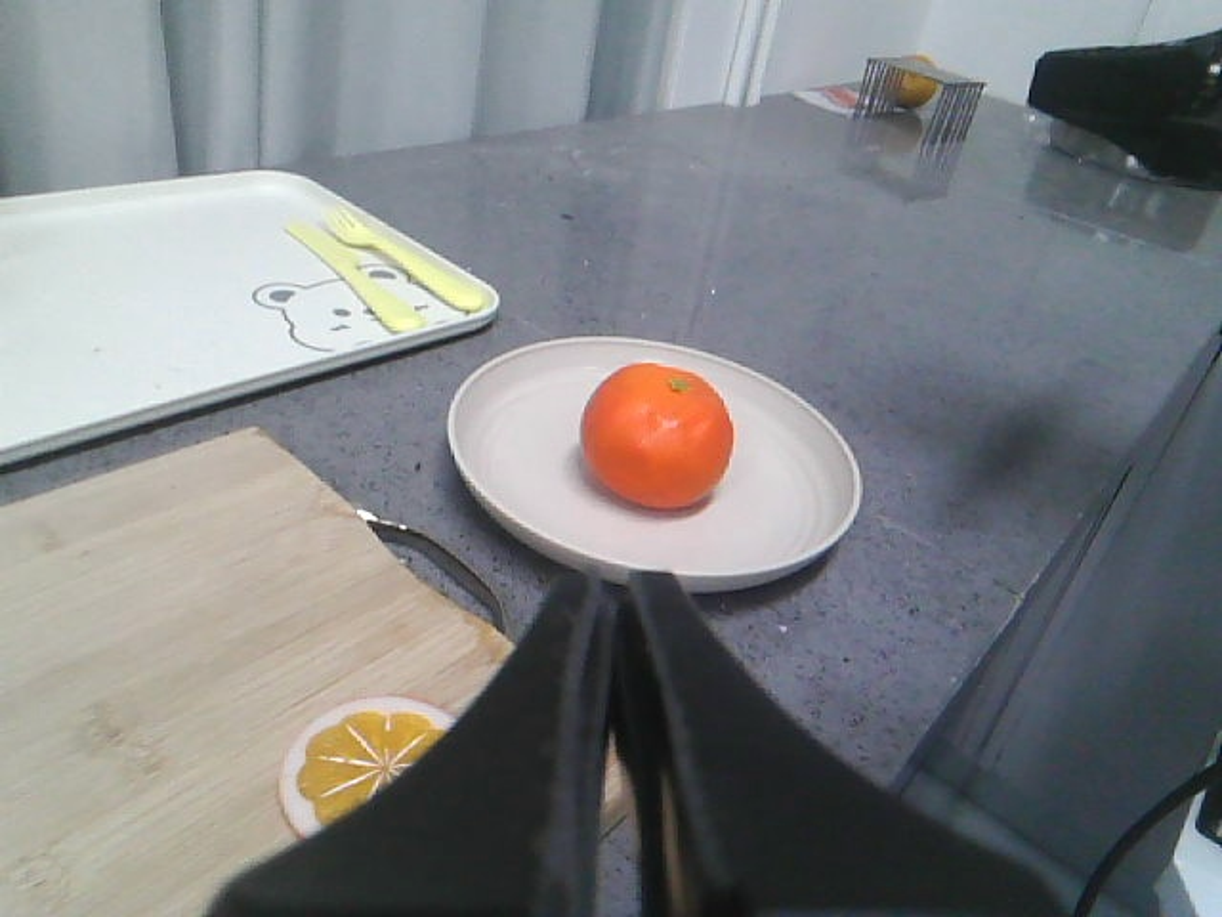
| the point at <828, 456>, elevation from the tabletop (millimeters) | 21 |
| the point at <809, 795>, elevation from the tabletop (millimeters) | 207 |
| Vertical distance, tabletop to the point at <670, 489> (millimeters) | 26 |
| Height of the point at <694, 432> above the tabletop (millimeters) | 51 |
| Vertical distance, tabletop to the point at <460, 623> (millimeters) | 16 |
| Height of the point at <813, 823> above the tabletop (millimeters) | 209 |
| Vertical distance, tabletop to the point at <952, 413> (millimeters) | 0 |
